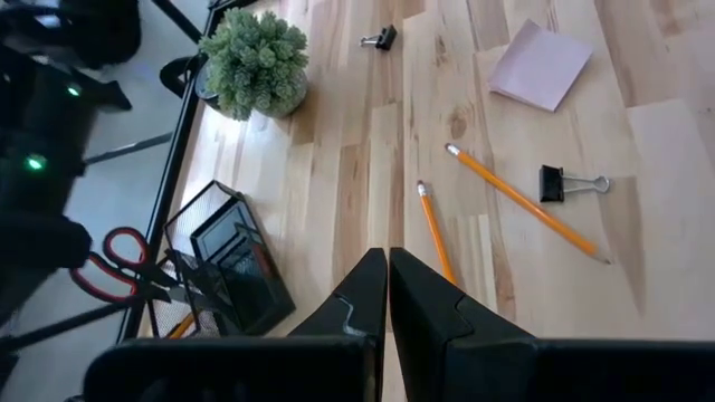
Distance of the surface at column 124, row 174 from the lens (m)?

Approximately 2.327 metres

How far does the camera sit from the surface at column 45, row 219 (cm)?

Approximately 23.4 centimetres

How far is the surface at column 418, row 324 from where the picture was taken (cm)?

Approximately 7.1 centimetres

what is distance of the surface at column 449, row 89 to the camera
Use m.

Approximately 0.433 metres

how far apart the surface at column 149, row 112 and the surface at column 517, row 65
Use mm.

Approximately 2699 millimetres

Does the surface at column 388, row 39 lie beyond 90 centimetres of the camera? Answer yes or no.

No

